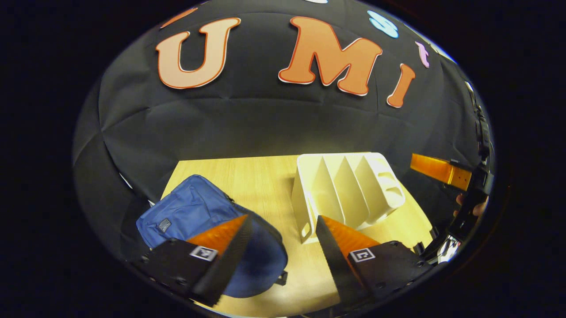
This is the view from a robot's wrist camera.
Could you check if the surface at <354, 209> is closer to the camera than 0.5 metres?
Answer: Yes.
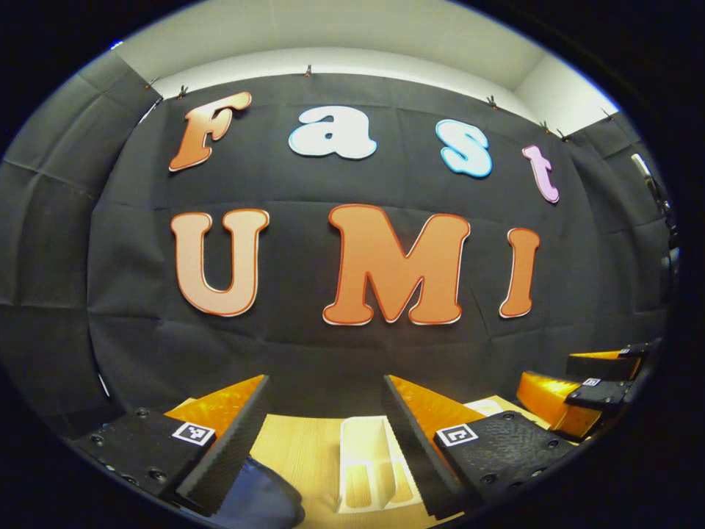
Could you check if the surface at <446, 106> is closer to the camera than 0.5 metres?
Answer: No.
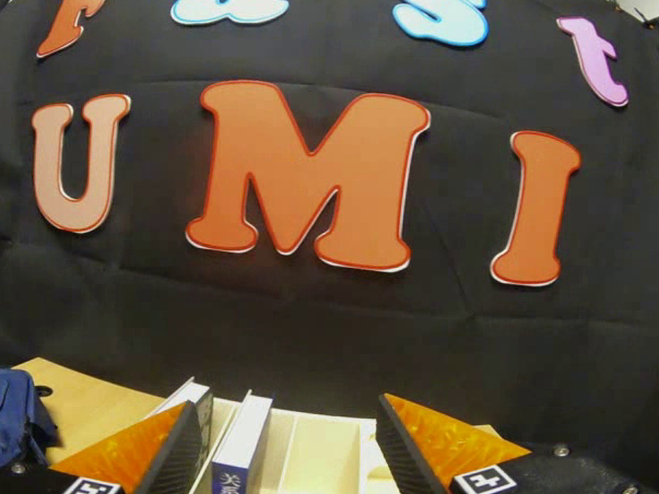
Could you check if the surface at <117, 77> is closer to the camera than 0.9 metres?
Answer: Yes.
